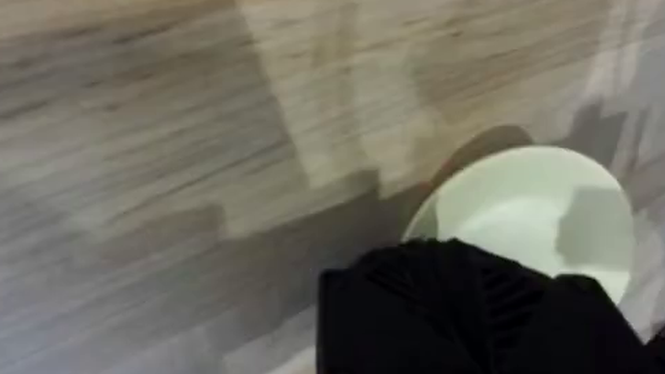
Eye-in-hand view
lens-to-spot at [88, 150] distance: 115 millimeters.
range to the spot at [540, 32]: 216 millimeters.
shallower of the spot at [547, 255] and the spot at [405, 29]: The spot at [405, 29].
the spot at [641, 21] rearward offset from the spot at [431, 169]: 71 millimeters.
